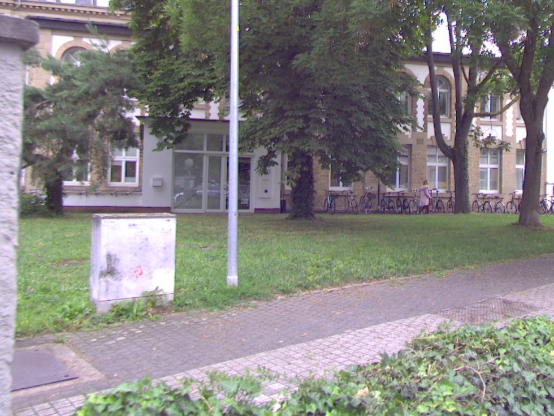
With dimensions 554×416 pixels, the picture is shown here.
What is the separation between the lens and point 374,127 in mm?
14996

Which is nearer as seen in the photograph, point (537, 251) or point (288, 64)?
point (537, 251)

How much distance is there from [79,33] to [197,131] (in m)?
6.63

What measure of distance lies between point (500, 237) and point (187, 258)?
24.0 ft

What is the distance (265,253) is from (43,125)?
11303 millimetres

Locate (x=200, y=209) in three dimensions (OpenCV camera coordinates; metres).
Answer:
(-3.09, 0.03, 23.76)

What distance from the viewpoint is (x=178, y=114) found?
20731mm

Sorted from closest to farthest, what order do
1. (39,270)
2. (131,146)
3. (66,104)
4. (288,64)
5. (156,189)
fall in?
(39,270), (288,64), (66,104), (131,146), (156,189)

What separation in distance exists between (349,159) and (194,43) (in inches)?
176

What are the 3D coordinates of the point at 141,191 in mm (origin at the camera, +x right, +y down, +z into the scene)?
(-5356, -674, 23226)

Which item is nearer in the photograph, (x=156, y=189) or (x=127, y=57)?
(x=127, y=57)

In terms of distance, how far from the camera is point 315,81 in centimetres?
1097

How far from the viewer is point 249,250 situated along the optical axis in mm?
10369

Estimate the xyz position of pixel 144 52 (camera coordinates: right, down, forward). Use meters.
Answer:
(-4.20, -4.79, 18.25)

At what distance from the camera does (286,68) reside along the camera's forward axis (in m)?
12.7

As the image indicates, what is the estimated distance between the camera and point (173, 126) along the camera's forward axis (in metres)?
18.9

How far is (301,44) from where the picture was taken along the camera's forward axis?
12.2 meters

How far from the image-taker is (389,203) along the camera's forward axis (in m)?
25.4

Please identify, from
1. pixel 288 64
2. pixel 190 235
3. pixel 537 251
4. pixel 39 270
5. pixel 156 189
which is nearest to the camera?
pixel 39 270

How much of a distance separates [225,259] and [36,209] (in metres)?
12.6

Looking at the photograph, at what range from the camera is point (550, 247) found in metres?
10.8

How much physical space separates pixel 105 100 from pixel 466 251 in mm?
11777
